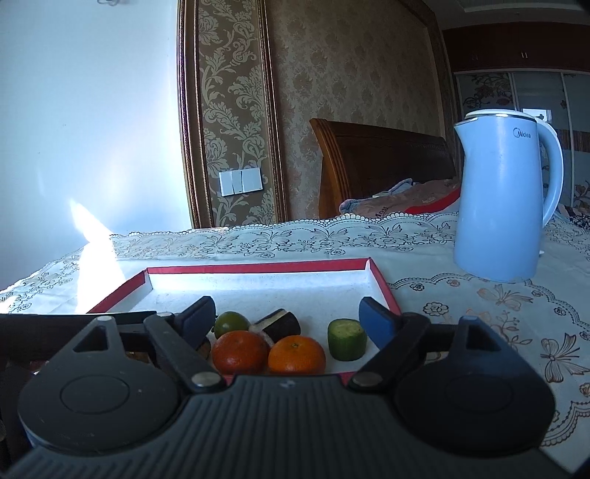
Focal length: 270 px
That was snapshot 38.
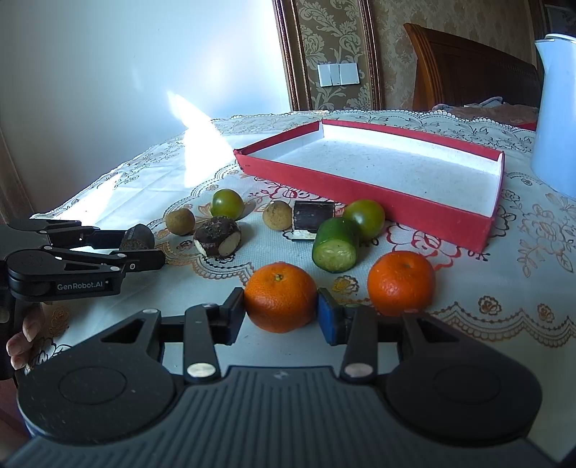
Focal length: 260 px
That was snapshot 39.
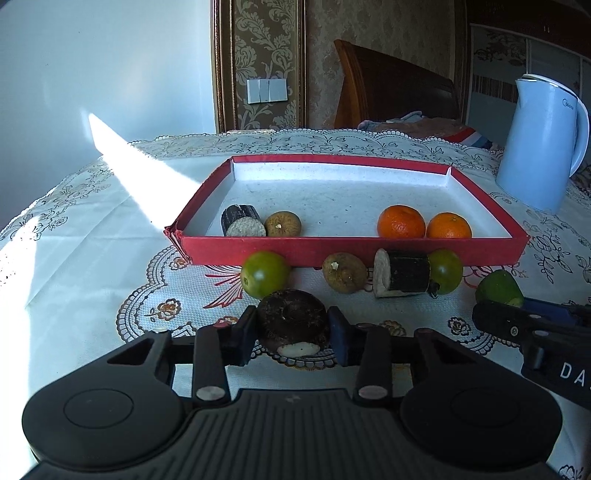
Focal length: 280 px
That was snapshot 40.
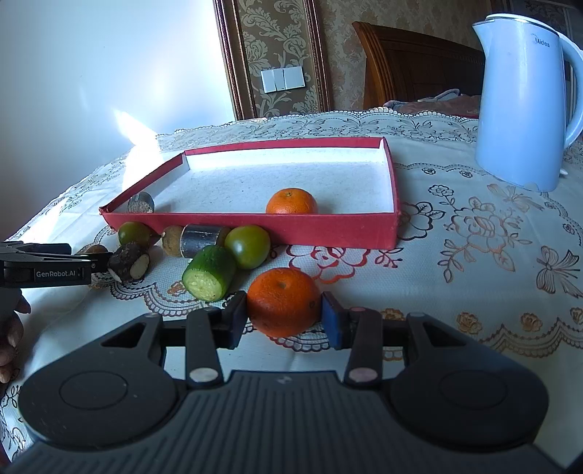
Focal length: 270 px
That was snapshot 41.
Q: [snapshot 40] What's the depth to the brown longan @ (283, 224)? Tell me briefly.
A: I'd estimate 221mm.
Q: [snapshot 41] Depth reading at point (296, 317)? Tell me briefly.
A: I'd estimate 124mm.
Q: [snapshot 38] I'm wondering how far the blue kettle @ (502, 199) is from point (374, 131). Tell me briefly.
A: Approximately 1338mm.
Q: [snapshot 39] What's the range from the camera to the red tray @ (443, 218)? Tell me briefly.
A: Approximately 178mm.
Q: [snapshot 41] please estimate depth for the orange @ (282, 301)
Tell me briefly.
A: The camera is 125mm from the orange @ (282, 301).
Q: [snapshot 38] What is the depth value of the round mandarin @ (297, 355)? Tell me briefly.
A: Roughly 178mm from the viewpoint.
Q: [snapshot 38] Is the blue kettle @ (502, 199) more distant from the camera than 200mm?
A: yes
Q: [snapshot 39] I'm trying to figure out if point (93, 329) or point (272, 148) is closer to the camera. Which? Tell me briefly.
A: Point (93, 329) is closer.
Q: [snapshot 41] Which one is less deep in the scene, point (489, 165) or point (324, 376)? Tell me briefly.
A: That would be point (324, 376).
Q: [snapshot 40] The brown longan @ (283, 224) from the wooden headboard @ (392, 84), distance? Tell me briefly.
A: They're about 1461mm apart.
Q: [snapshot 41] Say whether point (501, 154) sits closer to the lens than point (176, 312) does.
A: no
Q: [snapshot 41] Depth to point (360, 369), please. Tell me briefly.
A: It's 59mm away.
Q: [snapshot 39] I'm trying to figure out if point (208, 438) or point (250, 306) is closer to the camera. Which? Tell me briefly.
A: Pretty sure it's point (208, 438).
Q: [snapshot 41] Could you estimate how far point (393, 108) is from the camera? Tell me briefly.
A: Close to 1031mm.
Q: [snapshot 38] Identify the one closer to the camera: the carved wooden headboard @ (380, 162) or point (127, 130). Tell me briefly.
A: Point (127, 130) is the nearer one.
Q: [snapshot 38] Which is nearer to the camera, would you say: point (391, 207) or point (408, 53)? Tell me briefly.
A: Point (391, 207), I think.
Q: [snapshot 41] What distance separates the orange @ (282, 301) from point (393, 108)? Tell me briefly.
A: Just about 1174mm.
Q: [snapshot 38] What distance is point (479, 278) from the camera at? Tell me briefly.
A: The camera is 302mm from point (479, 278).
